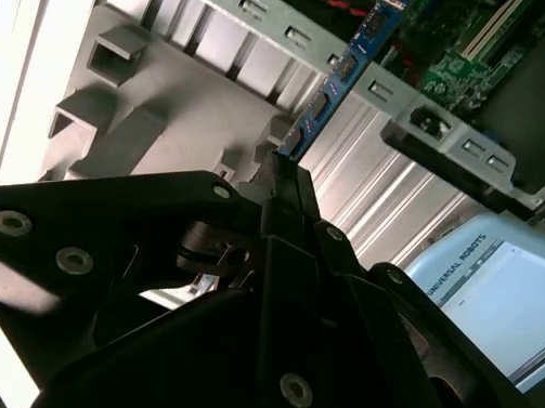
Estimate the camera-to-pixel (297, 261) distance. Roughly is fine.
~0.10 m
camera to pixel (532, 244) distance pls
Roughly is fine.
~0.39 m
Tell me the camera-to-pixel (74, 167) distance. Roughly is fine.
~0.26 m
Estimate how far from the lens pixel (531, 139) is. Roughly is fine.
~0.27 m
